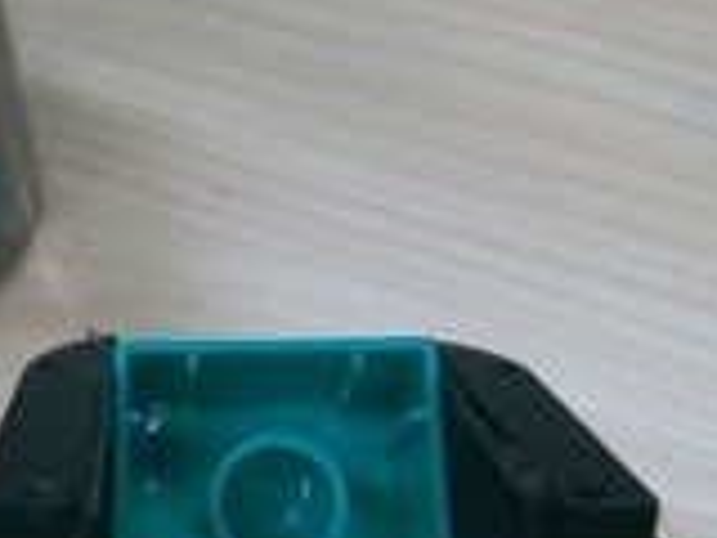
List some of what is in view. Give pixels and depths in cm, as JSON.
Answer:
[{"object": "teal brick", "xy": [280, 508], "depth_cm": 9.3}]

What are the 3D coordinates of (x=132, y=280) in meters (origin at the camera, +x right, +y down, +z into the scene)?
(-0.053, 0.003, 0.223)

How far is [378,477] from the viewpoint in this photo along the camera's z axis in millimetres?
96

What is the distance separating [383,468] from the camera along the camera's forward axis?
0.10 m

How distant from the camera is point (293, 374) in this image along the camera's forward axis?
96 millimetres

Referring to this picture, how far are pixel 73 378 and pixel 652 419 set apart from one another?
0.511ft

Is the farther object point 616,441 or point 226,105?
point 226,105

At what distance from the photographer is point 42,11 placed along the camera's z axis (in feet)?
0.88

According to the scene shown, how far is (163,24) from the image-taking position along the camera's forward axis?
0.27m

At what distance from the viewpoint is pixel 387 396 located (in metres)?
0.10

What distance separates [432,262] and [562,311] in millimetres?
31

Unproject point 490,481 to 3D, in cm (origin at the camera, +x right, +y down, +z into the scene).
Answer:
(1.1, 1.8, 8.3)

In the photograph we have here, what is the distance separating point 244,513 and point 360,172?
0.523 ft

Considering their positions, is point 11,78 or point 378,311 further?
point 378,311

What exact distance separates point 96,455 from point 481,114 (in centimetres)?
19.4

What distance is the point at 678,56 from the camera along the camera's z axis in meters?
0.27

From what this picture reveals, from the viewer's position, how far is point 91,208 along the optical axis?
0.23m

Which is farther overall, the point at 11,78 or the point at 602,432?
the point at 602,432
